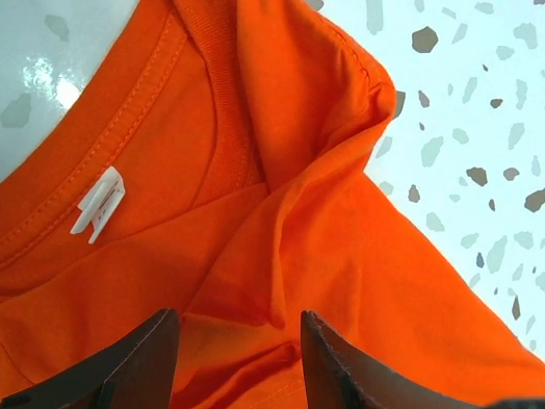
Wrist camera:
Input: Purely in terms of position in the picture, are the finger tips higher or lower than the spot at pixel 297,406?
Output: higher
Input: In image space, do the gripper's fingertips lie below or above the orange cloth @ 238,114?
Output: below
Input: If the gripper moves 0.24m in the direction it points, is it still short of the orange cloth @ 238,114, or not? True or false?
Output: false
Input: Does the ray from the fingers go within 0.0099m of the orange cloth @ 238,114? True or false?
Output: false
